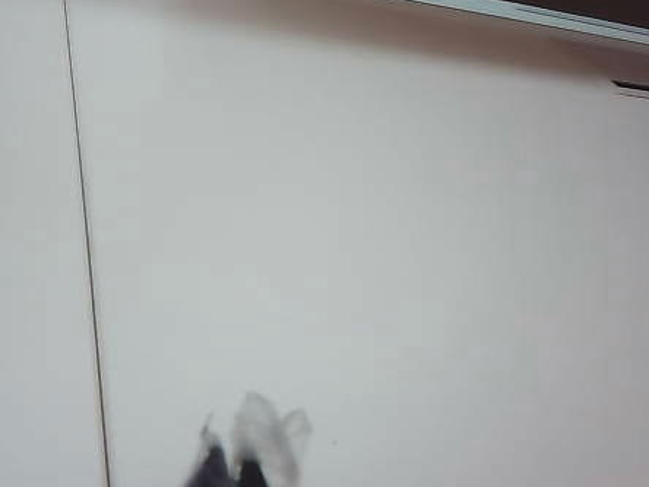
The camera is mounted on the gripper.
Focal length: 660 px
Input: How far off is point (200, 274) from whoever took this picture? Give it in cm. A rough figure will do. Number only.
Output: 29
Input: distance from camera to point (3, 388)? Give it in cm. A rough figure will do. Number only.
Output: 22
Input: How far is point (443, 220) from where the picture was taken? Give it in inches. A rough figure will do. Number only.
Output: 15
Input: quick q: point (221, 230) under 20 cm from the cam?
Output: No.
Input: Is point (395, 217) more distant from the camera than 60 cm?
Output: No.
